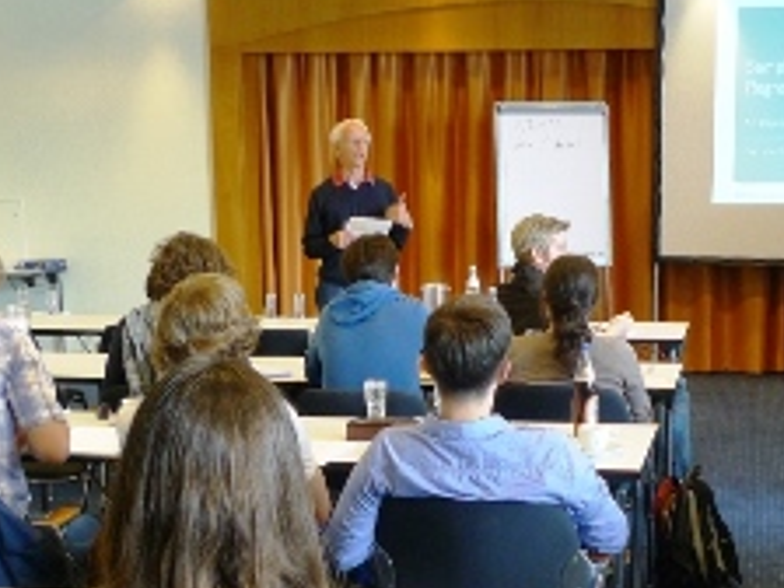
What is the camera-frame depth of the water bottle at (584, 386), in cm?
409.6
